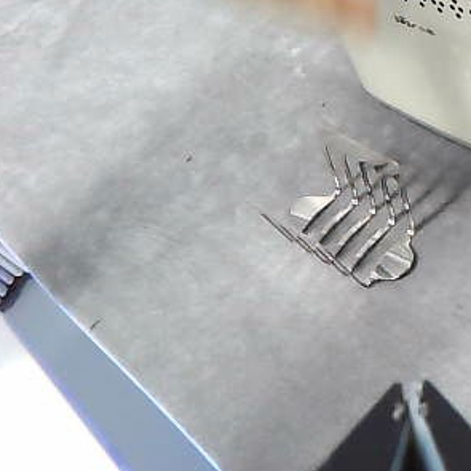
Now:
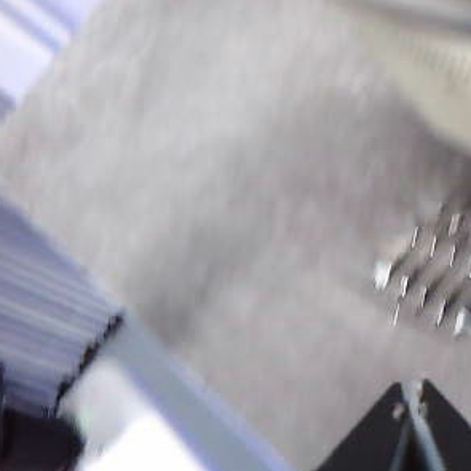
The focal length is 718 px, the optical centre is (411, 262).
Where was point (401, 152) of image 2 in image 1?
[331, 117]
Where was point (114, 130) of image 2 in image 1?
[27, 74]
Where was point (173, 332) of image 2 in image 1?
[64, 271]
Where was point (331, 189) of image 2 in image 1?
[255, 145]
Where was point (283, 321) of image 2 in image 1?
[188, 265]
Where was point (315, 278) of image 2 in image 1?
[228, 226]
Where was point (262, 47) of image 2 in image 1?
[200, 11]
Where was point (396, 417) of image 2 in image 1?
on the gripper
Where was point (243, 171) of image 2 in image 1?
[164, 122]
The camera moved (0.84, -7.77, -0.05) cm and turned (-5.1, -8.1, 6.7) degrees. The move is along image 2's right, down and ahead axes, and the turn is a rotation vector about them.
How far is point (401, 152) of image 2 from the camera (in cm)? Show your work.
In image 1: (331, 117)
Lens distortion: small
Without the rotation = (331, 117) rotated by (5.1, 8.1, -6.7) degrees = (412, 55)
Parallax in y = 55 − 152 = -97 px
Pixels from centre = 55 − 262 = -207 px
Depth = (focal length × move down − pixels from centre × move ahead) / parallax = (718 × (-7.77) − (-207) × (-0.05)) / (-97) = (-5578.86 − 10.35) / (-97) = -5589.21 / (-97) = 57.6 cm
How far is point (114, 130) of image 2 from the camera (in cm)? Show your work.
In image 1: (27, 74)
Lens distortion: small
Without the rotation = (27, 74) rotated by (5.1, 8.1, -6.7) degrees = (120, 58)
Parallax in y = 58 − 130 = -72 px
Pixels from centre = 58 − 262 = -204 px
Depth = (focal length × move down − pixels from centre × move ahead) / parallax = (718 × (-7.77) − (-204) × (-0.05)) / (-72) = (-5578.86 − 10.2) / (-72) = -5589.06 / (-72) = 77.6 cm
